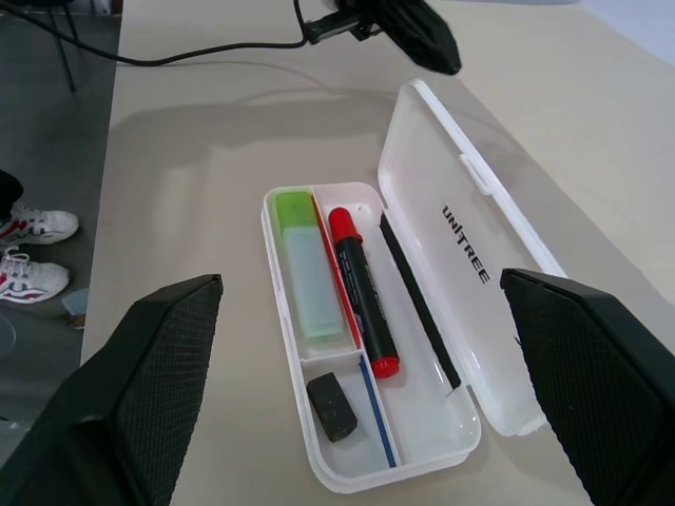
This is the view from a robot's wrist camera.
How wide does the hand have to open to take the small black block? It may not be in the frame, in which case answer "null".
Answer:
~17 mm.
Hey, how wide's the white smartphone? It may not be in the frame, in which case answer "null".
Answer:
null
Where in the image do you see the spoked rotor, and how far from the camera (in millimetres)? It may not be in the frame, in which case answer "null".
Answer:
null
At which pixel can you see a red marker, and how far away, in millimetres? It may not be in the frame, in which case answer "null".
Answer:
[361, 293], 256 mm
